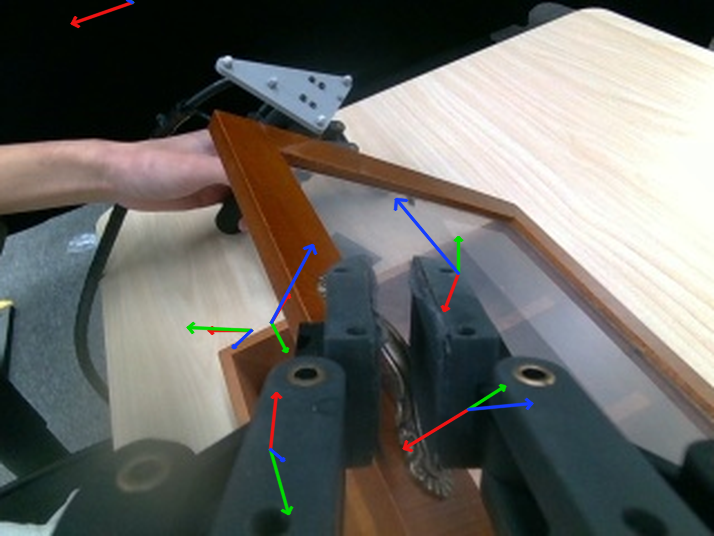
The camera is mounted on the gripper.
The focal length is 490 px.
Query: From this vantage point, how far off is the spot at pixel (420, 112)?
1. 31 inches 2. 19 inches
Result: 2. 19 inches
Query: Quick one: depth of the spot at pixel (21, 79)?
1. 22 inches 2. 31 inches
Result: 2. 31 inches
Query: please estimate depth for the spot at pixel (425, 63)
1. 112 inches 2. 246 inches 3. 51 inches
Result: 3. 51 inches
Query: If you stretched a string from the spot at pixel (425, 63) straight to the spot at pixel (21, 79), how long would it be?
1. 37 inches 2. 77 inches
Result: 1. 37 inches
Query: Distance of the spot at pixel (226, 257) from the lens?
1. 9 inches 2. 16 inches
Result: 2. 16 inches
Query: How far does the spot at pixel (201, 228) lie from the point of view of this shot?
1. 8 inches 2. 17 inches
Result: 2. 17 inches
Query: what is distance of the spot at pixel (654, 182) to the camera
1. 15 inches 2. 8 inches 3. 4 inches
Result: 1. 15 inches
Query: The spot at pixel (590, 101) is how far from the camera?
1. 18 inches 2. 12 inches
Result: 1. 18 inches
